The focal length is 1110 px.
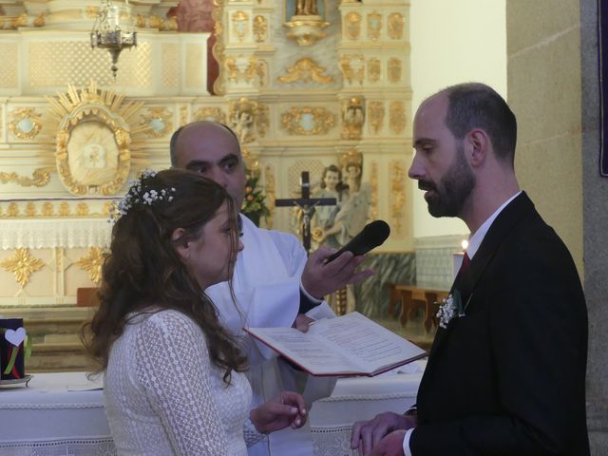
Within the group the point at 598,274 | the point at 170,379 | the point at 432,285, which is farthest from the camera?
the point at 432,285

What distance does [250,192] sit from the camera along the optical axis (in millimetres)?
12734

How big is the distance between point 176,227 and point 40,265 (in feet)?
39.5

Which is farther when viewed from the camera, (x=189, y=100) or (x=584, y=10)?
(x=189, y=100)

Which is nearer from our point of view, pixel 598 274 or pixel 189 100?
pixel 598 274

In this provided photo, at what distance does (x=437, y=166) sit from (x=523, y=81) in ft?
5.53

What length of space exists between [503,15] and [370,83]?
438cm

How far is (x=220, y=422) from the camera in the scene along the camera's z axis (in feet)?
7.86

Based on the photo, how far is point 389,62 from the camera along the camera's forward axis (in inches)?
576

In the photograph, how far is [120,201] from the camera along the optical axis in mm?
2617

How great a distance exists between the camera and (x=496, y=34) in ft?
34.3

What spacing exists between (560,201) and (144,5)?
12017mm

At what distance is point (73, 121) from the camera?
14.2 meters

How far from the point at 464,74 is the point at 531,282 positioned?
31.1ft

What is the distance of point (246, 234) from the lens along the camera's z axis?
363cm

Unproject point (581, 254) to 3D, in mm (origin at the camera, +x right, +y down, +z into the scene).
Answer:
(904, 85, 3602)

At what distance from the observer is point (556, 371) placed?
2215 millimetres

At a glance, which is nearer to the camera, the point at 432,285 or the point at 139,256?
the point at 139,256

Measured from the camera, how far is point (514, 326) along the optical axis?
2256 mm

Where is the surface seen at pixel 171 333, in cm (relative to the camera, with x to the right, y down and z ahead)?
(-28, 22, 234)

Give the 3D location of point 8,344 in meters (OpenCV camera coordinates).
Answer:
(-1.04, 0.41, 3.88)

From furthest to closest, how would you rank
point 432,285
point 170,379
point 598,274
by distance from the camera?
point 432,285 → point 598,274 → point 170,379

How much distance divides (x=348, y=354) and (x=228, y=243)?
472 mm
